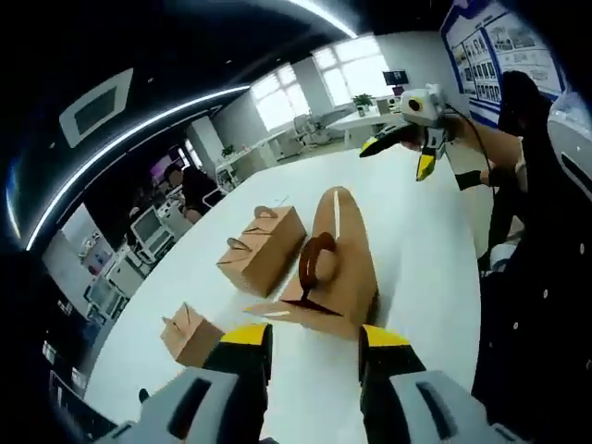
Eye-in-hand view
[request] Which is nearer to the camera, would you say: the surface at <455, 282> or the surface at <178, 365>? Reply in plain English.
[reply] That's the surface at <455, 282>.
[request] What's the camera depth reading for the surface at <161, 221>? Measure in millimetres. Reply in plain English.
[reply] I'd estimate 1969 millimeters.
[request] What's the distance from my viewpoint to the white desk at pixel <425, 240>? Measure in millimetres. Reply in plain English.
[reply] About 319 millimeters.
[request] Compute the norm of the vector from the surface at <231, 103> to the white desk at pixel <425, 240>. Measure in millimetres. Reply in plain English.
[reply] approx 6329 millimeters
[request] What's the camera depth reading for the surface at <356, 241>? Measure in millimetres. Reply in plain English.
[reply] That's 241 millimeters.
[request] What's the depth of the surface at <360, 82> in this frame? Measure in millimetres. Reply in plain English.
[reply] That's 3212 millimeters.
[request] depth of the surface at <184, 103>
Measure in millimetres. Reply in plain English.
[reply] Roughly 2702 millimeters.
